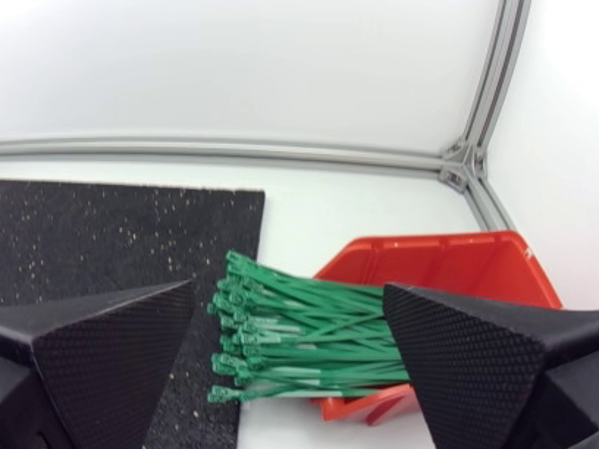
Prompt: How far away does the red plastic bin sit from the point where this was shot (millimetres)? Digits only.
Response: 316

